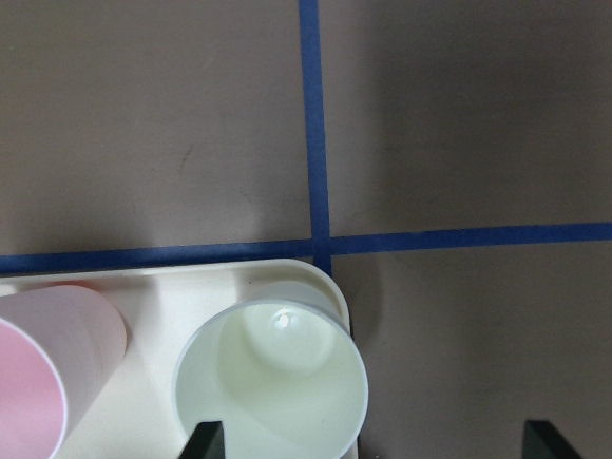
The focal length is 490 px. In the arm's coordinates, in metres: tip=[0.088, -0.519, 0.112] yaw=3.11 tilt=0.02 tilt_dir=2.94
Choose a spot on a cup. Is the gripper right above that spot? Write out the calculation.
Cup: pixel (61, 332)
Going straight down, the gripper lands at: (369, 385)
Offset right in the picture ≈ -0.128 m
Offset up in the picture ≈ 0.022 m
Picture right, in the arm's axes = (cos(yaw), sin(yaw)) = (cos(3.11), sin(3.11)) = (-1.000, 0.032)
Picture up, in the arm's axes = (-sin(yaw), cos(yaw)) = (-0.032, -1.000)
Move = offset right × picture right + offset up × picture up = -0.128 × (-1.000, 0.032) + 0.022 × (-0.032, -1.000) = (0.127, -0.026) m
Goal = tip + move = (0.088, -0.519) + (0.127, -0.026) = (0.215, -0.545) m
Distance to move = √(0.127² + (-0.026)²) = 0.130 m
Lined up (within 0.02 m)? 0.130 ≥ 0.02, so no
